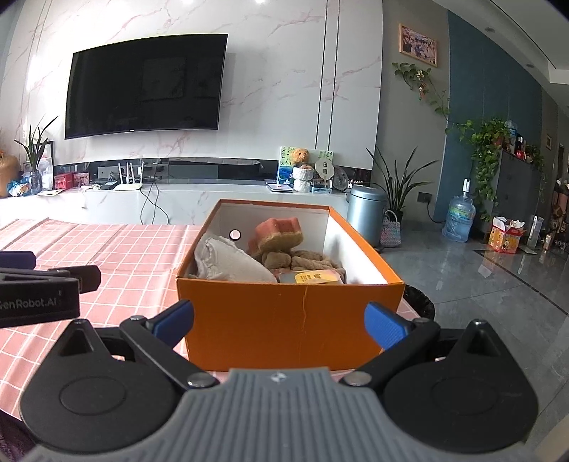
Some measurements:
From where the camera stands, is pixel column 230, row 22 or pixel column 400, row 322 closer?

pixel column 400, row 322

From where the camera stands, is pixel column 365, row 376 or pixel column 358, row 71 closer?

pixel column 365, row 376

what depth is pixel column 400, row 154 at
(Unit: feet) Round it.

6

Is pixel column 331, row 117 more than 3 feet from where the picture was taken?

Yep

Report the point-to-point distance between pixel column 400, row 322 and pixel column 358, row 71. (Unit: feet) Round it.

7

